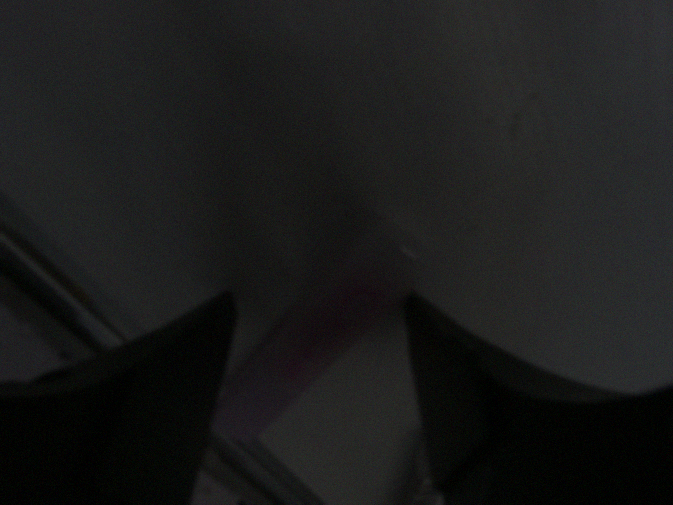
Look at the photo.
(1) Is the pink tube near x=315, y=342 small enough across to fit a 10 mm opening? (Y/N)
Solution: N
